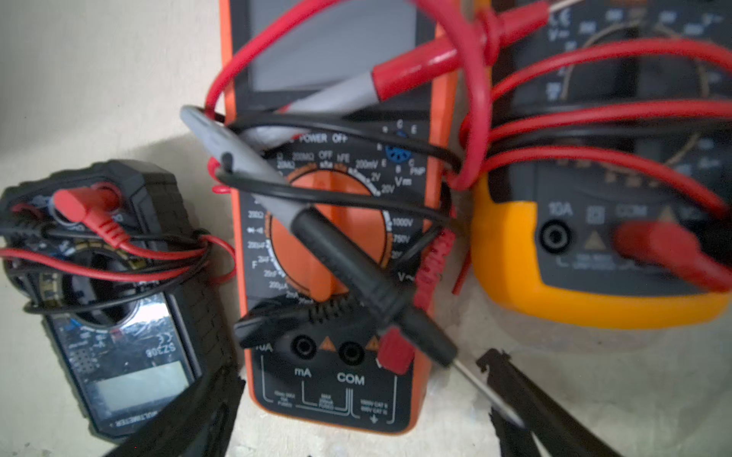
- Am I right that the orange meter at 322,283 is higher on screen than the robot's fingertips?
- yes
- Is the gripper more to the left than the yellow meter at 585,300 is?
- yes
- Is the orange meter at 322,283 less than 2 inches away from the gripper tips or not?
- yes
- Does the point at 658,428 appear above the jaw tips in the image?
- no
